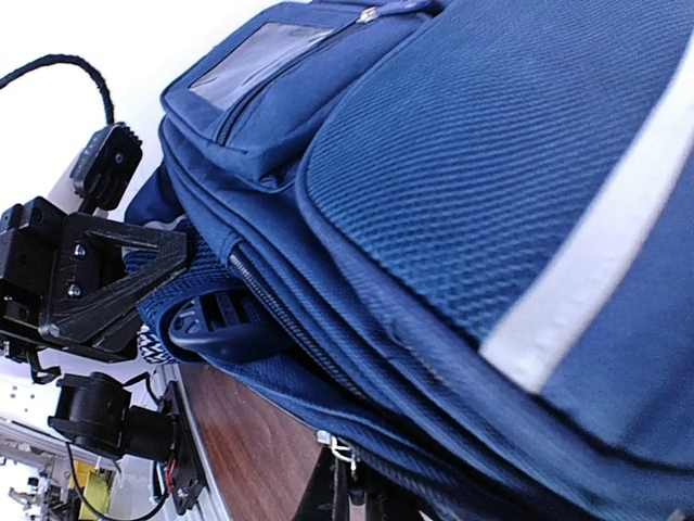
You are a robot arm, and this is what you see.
Pixel (146, 465) is at a depth of forty-four centimetres.
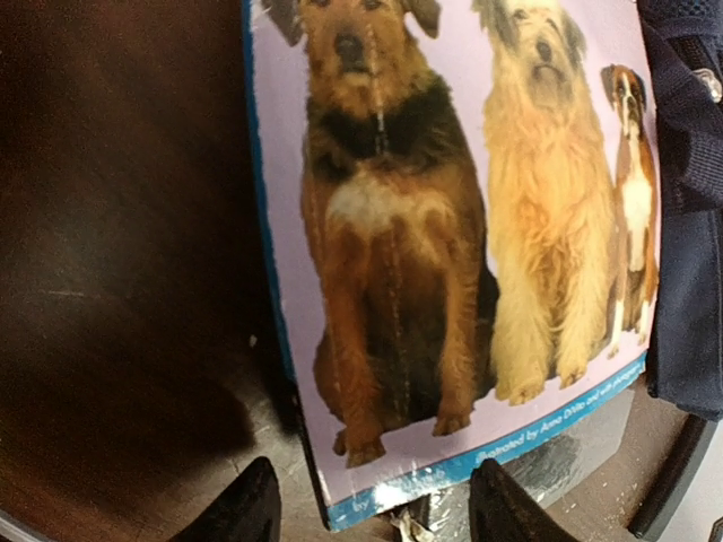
Pixel (210, 71) is at a depth of eight centimetres.
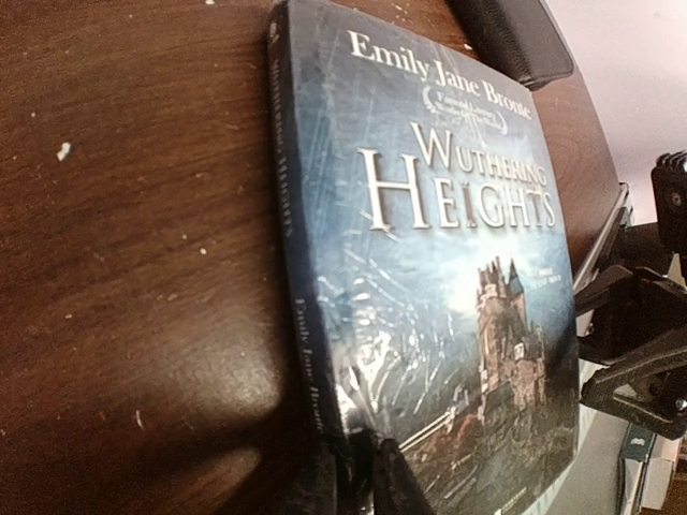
Pixel (45, 249) is at a depth of six centimetres.
